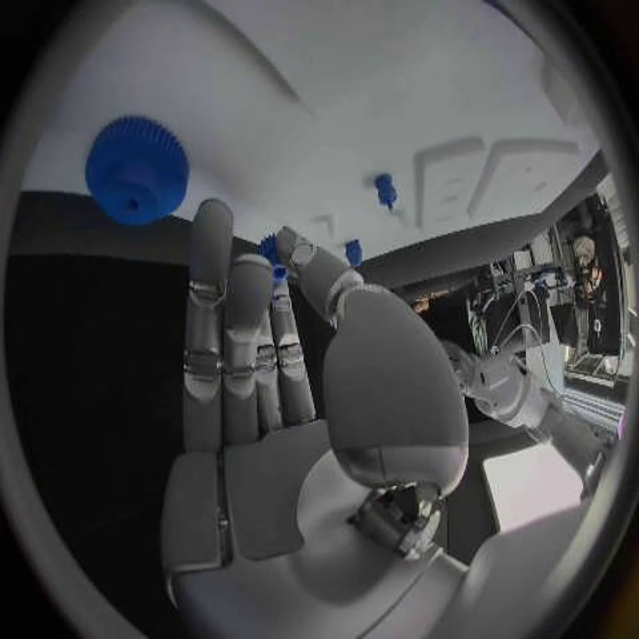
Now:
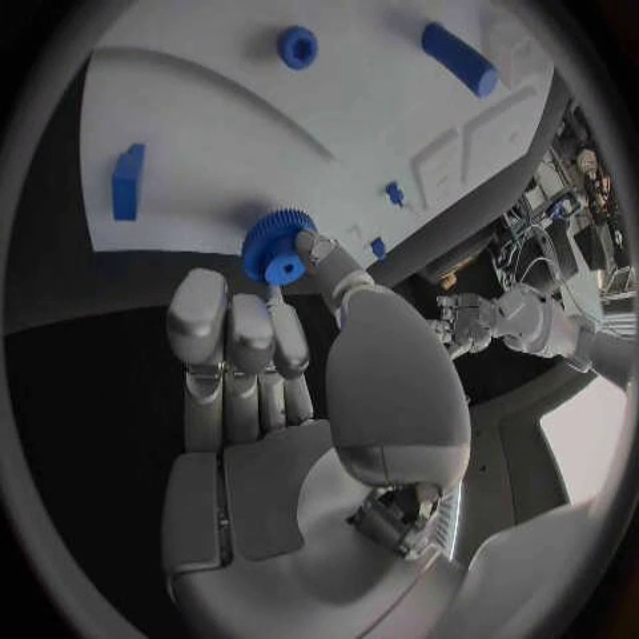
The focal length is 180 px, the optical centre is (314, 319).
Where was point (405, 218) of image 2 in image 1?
[392, 228]
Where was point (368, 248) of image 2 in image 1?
[341, 249]
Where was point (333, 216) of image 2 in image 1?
[297, 194]
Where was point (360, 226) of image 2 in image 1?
[334, 220]
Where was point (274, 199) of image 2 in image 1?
[210, 146]
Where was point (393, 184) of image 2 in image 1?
[386, 177]
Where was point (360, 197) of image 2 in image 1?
[337, 180]
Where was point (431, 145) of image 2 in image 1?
[448, 147]
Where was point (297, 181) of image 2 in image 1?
[243, 127]
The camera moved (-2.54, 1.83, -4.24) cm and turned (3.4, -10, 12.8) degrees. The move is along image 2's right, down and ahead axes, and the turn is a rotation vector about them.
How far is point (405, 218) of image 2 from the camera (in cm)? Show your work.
Match in image 1: (392, 228)
Lens distortion: too large to triangulate
Depth ≈ 22.3 cm
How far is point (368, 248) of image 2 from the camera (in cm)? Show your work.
Match in image 1: (341, 249)
Lens distortion: too large to triangulate
Depth ≈ 27.0 cm
